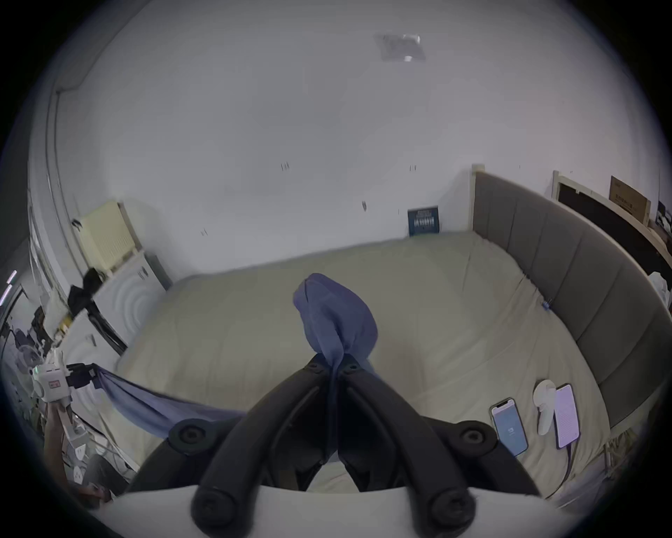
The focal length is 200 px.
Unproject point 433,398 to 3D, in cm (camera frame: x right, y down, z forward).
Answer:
(21.9, 28.9, 35.1)

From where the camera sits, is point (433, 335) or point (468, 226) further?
point (468, 226)

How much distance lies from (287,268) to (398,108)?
37.34 inches

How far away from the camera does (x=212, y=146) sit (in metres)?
0.78

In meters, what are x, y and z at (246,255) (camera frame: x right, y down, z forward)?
(-0.546, -0.087, 1.134)

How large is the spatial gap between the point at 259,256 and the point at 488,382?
1198 millimetres

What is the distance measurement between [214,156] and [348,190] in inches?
29.11

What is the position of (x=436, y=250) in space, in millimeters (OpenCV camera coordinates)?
(445, -82, 807)

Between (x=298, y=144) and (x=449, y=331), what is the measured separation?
3.131 ft

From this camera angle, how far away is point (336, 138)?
2.582 feet

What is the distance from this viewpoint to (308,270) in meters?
0.92

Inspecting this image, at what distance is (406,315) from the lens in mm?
569

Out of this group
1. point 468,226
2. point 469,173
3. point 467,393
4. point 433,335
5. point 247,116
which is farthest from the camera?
point 468,226

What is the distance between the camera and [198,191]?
910 mm

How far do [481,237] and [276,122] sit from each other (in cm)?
110.9

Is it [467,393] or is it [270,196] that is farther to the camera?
[270,196]

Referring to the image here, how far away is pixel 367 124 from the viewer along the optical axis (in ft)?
2.44

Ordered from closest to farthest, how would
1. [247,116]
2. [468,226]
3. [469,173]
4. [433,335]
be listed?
1. [433,335]
2. [247,116]
3. [469,173]
4. [468,226]

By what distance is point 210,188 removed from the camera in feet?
2.97

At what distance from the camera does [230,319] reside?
727 mm

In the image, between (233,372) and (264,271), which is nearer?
(233,372)

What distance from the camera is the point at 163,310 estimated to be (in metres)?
0.90

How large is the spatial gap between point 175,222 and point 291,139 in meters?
0.93
